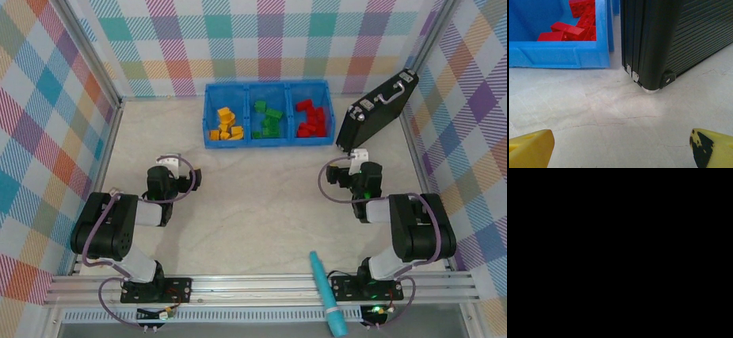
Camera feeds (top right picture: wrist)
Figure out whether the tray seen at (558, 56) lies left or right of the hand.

left

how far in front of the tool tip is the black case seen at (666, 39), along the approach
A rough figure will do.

5 centimetres

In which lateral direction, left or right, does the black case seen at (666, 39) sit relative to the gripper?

right

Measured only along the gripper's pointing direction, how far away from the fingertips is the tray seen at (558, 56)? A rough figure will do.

11 centimetres

